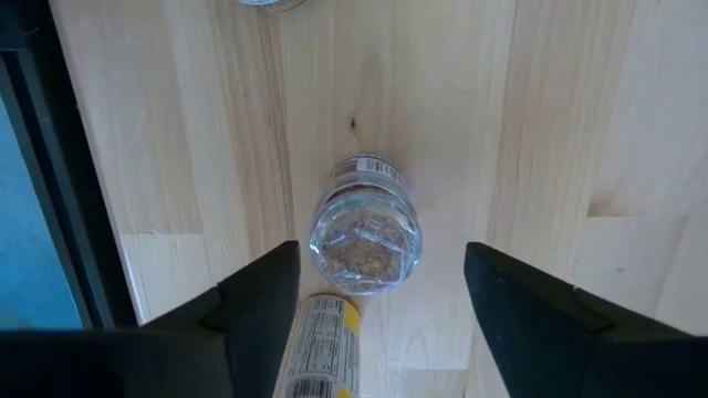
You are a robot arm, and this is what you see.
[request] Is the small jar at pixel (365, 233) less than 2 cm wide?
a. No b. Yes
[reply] a. No
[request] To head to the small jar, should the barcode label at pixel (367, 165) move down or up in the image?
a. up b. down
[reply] b. down
